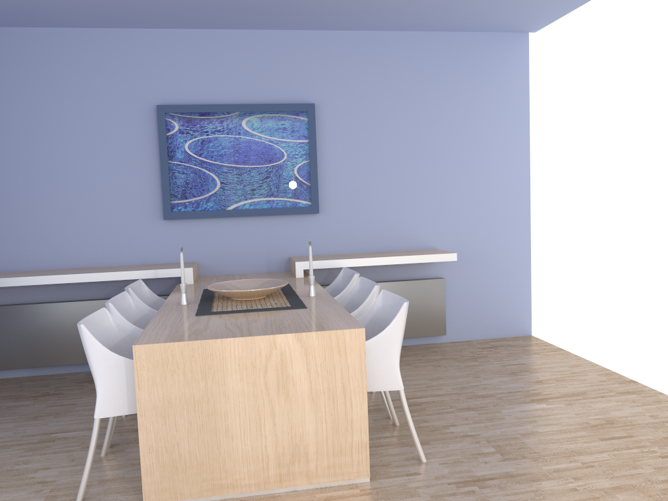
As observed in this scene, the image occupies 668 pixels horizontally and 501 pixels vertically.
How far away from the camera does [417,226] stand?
16.5 ft

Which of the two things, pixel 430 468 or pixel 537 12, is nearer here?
pixel 430 468

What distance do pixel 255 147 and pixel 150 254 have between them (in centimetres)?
121

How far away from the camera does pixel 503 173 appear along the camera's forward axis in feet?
16.8

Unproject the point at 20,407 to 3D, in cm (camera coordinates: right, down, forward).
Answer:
(-209, 105, 386)

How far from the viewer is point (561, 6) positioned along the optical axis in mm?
4385

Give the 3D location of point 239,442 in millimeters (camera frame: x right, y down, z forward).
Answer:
(-417, 844, 2542)

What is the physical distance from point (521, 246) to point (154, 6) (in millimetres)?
3577

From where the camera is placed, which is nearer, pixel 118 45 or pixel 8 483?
pixel 8 483

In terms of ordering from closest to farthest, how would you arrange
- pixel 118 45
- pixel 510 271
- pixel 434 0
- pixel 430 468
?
pixel 430 468 < pixel 434 0 < pixel 118 45 < pixel 510 271

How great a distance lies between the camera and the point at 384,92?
489cm

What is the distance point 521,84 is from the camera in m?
5.09

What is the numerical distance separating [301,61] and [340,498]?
3.47 metres

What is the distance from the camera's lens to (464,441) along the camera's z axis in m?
3.05

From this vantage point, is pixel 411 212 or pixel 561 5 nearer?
pixel 561 5

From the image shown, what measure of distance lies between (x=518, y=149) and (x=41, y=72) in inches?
157

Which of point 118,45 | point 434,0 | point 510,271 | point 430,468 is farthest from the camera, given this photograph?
point 510,271

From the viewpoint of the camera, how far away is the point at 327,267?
4459mm

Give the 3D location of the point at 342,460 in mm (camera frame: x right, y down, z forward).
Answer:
(37, 956, 2628)

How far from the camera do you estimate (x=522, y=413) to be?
3.42 m

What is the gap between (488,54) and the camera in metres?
5.02

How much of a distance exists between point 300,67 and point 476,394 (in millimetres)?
2898

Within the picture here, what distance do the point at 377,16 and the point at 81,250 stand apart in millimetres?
2952
